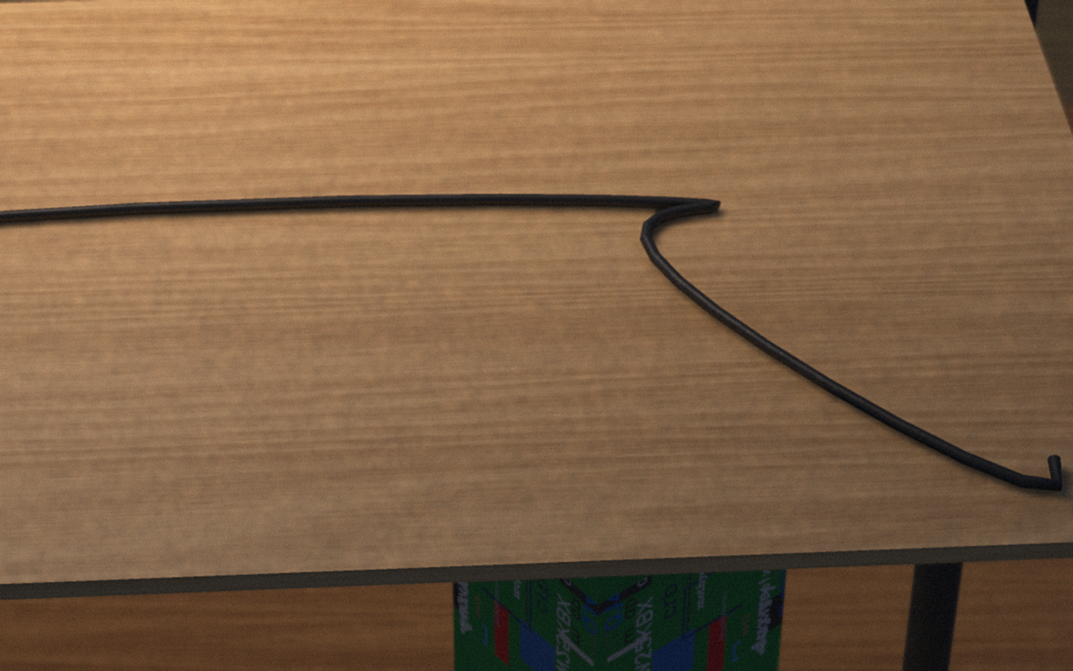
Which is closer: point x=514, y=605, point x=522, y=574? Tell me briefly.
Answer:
It looks like point x=522, y=574 is nearer.
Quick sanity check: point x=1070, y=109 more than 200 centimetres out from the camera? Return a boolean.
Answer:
false
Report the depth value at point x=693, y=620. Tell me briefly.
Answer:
Maybe 85.4 centimetres.
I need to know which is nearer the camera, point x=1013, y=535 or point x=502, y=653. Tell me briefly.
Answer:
Point x=1013, y=535 is closest.
